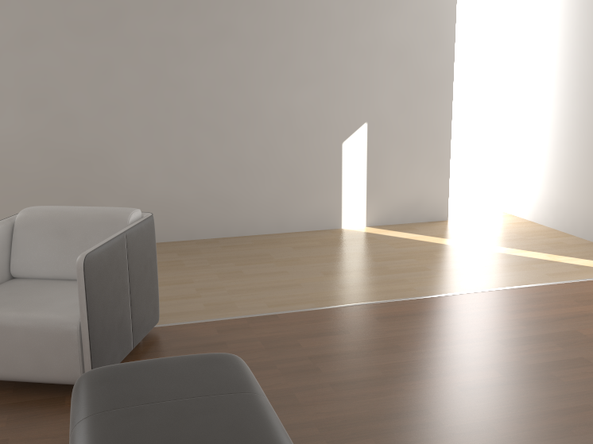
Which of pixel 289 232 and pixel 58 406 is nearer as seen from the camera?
pixel 58 406

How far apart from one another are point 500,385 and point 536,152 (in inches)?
146

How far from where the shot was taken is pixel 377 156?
6.28 meters

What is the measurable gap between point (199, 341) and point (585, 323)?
2.15 meters

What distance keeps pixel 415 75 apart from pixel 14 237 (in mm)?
3851

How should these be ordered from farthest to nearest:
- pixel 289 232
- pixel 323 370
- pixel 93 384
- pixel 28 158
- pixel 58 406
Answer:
1. pixel 289 232
2. pixel 28 158
3. pixel 323 370
4. pixel 58 406
5. pixel 93 384

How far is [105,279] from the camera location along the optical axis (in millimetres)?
3135

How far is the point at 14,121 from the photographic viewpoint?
5.36m

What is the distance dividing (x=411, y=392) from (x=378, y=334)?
70 centimetres

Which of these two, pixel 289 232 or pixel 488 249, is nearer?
pixel 488 249

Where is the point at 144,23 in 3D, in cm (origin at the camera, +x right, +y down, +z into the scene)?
(-118, -154, 549)

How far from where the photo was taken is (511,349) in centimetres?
361

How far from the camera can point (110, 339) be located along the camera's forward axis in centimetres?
321

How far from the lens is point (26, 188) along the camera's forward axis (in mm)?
5482

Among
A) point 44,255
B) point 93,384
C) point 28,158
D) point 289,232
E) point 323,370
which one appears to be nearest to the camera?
point 93,384

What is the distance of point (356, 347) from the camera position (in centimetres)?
364

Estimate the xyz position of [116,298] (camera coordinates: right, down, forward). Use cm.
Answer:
(-84, 35, 326)

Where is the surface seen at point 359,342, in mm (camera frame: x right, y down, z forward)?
(332, 636, 3704)

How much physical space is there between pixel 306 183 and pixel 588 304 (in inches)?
104

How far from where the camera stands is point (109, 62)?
547cm

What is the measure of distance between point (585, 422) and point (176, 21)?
13.7 ft

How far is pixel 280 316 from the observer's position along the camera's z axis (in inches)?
162
